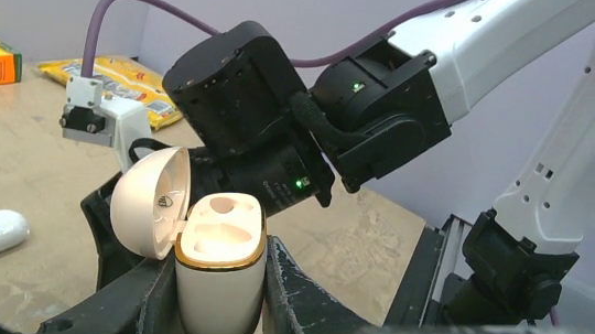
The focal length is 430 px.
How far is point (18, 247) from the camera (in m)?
0.396
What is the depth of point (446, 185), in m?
0.728
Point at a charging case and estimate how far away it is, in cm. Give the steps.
Location: (218, 241)
Edge pixels: (143, 158), (258, 319)
Apparent size = sqrt((258 - 143)^2 + (319 - 158)^2) = 198 px
Real size ≈ 5.0 cm
Depth = focal length * real size / apparent size = 430 * 5.0 / 198 = 10.9 cm
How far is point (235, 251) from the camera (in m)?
0.103
